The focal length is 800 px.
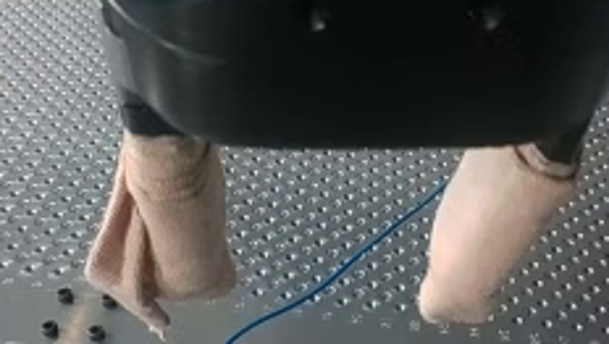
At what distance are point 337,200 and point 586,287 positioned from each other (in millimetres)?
199

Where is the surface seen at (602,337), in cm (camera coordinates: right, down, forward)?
(20.3, 11.3, 54.3)

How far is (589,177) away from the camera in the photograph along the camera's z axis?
698mm

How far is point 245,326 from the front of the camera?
1.727ft

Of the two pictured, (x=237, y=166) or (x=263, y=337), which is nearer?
(x=263, y=337)

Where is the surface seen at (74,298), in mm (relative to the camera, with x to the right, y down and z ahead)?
(-157, 86, 537)

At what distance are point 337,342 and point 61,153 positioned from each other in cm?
30.1

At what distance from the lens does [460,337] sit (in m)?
0.534

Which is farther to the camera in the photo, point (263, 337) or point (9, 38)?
point (9, 38)

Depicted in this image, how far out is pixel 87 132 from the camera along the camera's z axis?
70.2 centimetres

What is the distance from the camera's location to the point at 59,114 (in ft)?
2.370

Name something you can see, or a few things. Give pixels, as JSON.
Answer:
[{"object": "blue cable", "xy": [248, 326]}]

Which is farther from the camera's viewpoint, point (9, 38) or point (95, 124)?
point (9, 38)

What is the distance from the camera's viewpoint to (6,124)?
0.704m

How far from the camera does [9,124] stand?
27.72 inches

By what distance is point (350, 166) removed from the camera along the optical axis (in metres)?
0.685

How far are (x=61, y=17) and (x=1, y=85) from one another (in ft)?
0.481

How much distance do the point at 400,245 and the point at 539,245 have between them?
109 millimetres
